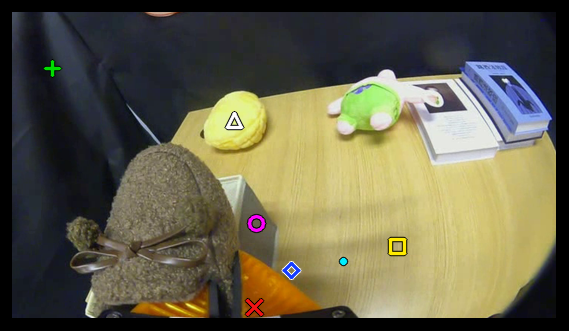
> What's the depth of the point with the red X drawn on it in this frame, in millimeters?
Close to 85 millimetres.
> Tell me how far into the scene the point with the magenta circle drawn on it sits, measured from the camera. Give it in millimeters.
It's roughly 313 millimetres from the lens.
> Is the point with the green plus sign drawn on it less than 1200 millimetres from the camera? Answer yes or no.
Yes
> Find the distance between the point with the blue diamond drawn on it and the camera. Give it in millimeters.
I'd estimate 357 millimetres.
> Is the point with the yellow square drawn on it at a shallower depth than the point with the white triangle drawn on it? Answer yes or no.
Yes
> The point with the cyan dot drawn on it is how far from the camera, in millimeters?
Roughly 347 millimetres from the viewpoint.
